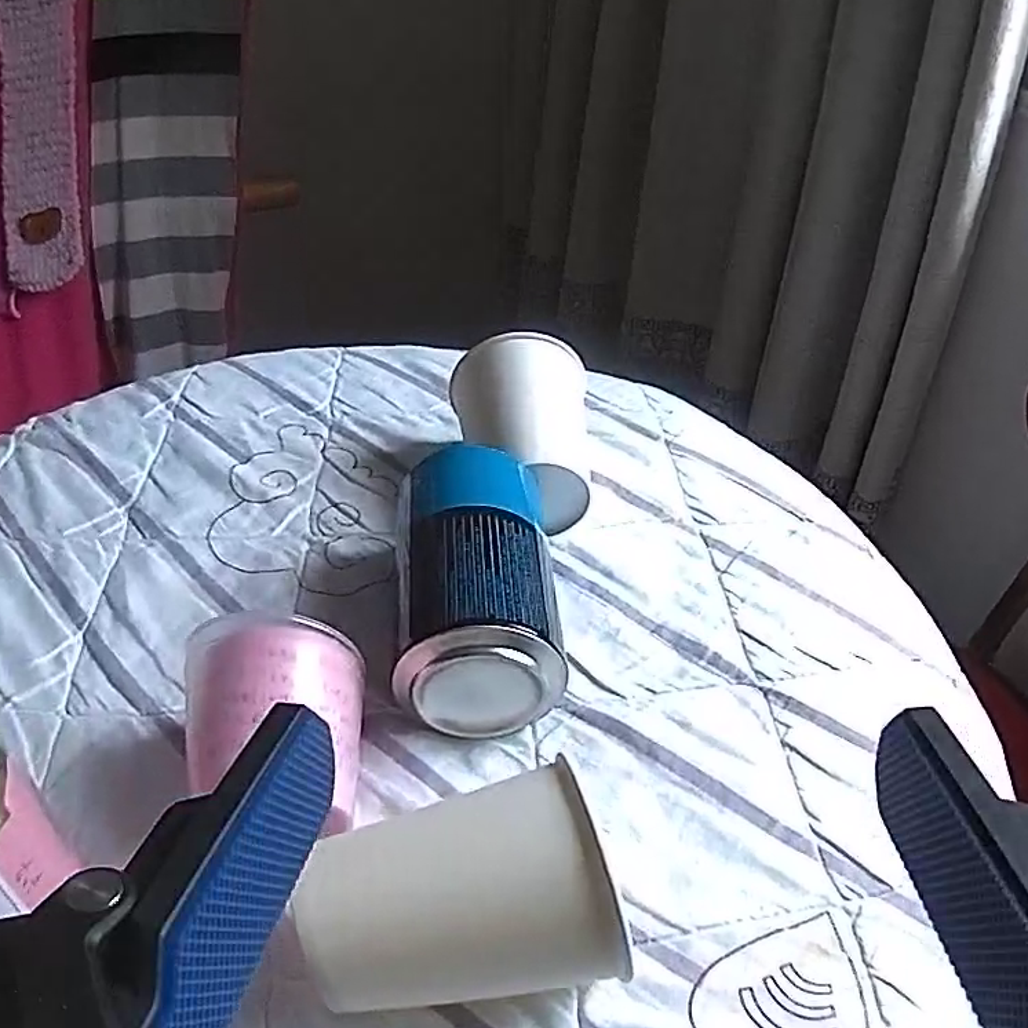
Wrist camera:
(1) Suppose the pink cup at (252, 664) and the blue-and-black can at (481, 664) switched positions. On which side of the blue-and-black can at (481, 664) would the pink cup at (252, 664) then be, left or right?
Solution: right
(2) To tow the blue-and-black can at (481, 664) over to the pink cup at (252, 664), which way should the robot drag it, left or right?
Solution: left
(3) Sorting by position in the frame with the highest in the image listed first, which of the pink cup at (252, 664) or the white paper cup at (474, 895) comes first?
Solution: the pink cup
